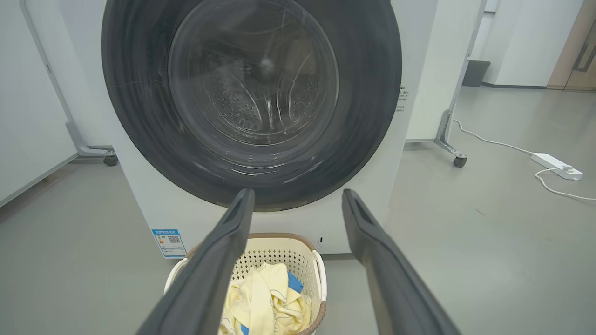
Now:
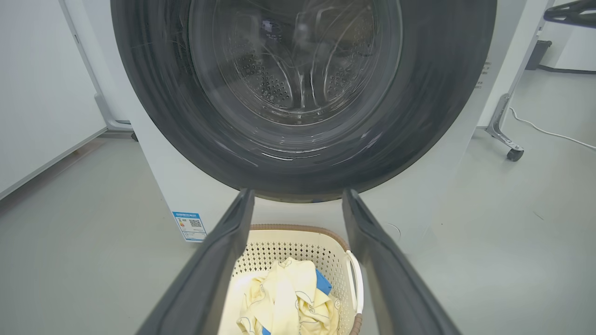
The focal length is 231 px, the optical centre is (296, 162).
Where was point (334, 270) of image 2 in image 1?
[305, 271]
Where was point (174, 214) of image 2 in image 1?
[153, 231]
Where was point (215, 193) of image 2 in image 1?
[194, 209]
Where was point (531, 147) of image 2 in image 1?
[474, 154]
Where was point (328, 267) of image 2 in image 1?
[300, 269]
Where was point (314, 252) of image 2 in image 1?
[286, 256]
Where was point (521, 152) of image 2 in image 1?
[465, 159]
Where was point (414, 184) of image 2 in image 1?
[365, 189]
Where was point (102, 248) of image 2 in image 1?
[78, 273]
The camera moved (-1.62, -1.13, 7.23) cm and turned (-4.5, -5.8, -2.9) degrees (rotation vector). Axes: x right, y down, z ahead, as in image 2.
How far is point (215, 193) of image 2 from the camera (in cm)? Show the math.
In image 1: (194, 209)
Lens distortion: small
With the camera's turn undone = (194, 209) rotated by (4.5, 5.8, 2.9) degrees = (220, 185)
Parallax in y = 185 - 193 = -8 px, too small to triangulate
Depth by eye: about 47.4 cm
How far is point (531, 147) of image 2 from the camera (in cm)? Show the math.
In image 1: (474, 154)
Lens distortion: too large to triangulate
Depth by eye: about 101.0 cm
